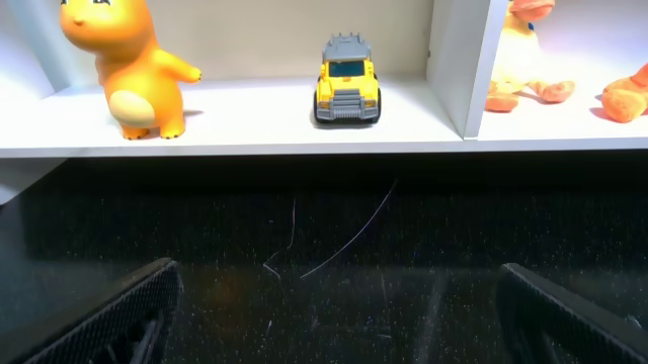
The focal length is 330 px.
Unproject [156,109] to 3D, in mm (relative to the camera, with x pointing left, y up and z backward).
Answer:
(154, 70, -310)

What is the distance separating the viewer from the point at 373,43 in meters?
0.445

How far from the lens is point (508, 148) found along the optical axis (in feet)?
0.980

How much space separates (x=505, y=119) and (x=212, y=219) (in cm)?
32.5

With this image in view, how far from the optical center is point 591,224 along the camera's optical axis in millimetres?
328

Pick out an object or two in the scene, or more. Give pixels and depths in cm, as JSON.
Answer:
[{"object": "yellow truck", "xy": [347, 81], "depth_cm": 30.8}]

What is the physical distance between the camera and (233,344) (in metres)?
0.239

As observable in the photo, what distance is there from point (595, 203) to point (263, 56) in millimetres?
447

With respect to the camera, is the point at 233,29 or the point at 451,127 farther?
the point at 233,29

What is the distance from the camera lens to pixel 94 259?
32.0cm

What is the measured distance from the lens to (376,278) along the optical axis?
0.936ft

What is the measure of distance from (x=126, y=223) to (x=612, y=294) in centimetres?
46.5

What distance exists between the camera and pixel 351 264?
30.0 centimetres

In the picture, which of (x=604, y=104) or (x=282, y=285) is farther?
(x=604, y=104)

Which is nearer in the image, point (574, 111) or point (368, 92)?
point (368, 92)

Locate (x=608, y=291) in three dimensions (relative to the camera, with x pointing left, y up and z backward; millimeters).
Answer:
(-235, -88, -263)

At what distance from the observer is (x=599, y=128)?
301 millimetres

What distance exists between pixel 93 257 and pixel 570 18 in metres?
0.591
